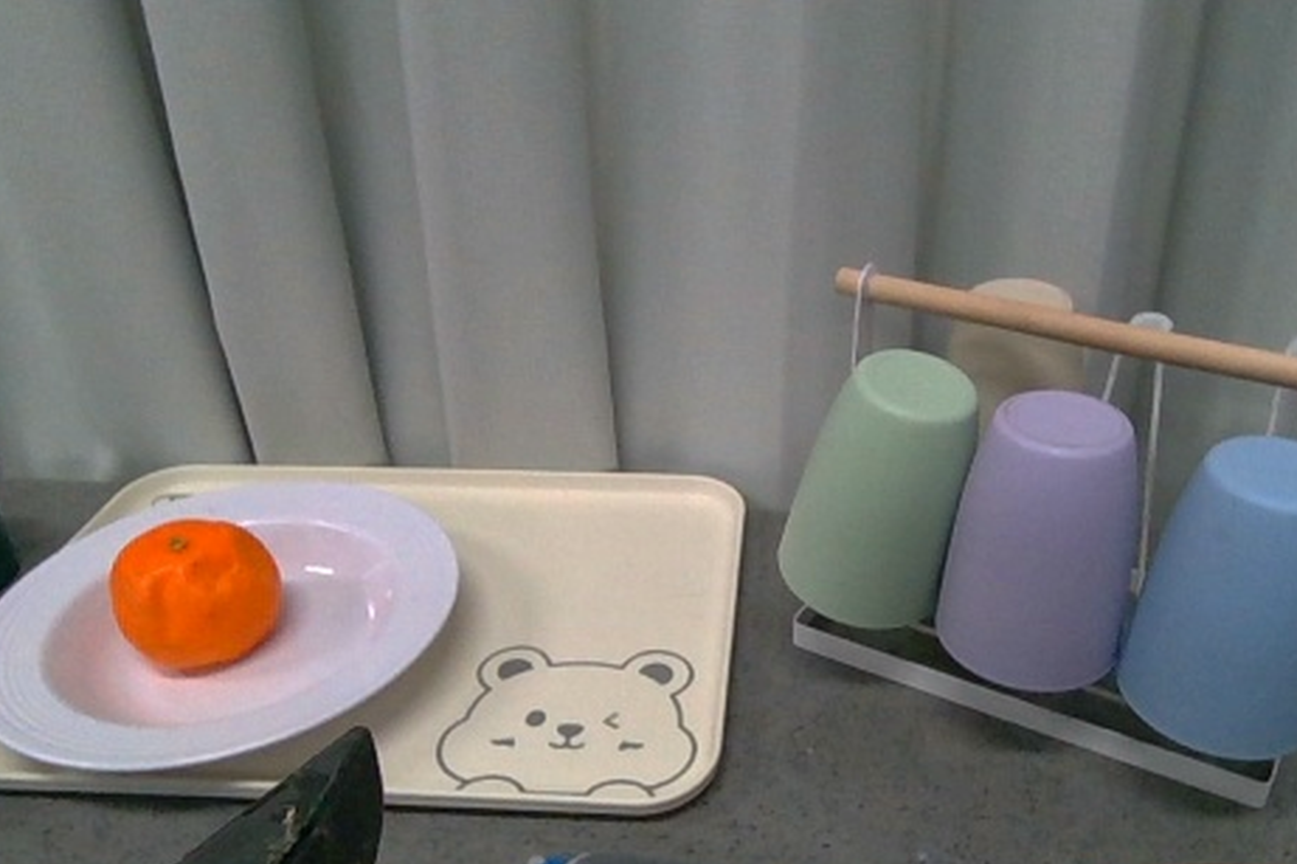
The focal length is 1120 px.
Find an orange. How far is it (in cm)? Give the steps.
Location: (198, 583)
Endpoints: (195, 519), (195, 668)
Size in pixels = 668 - 519 = 149 px
Physical size: about 7.2 cm
Distance from the camera = focal length * physical size / size in pixels = 1120 * 7.2 / 149 = 54.1 cm
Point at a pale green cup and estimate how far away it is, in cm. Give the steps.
Location: (873, 513)
Endpoints: (845, 624), (914, 351)
Size in pixels = sqrt((914 - 845)^2 + (624 - 351)^2) = 282 px
Physical size: about 12.4 cm
Distance from the camera = focal length * physical size / size in pixels = 1120 * 12.4 / 282 = 49.2 cm
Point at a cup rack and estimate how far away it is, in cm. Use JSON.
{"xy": [1093, 719], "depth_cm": 49.8}
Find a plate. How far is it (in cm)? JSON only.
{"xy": [60, 688], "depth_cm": 50.8}
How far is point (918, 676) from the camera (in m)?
0.535
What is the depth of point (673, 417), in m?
0.679
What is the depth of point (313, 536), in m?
0.634
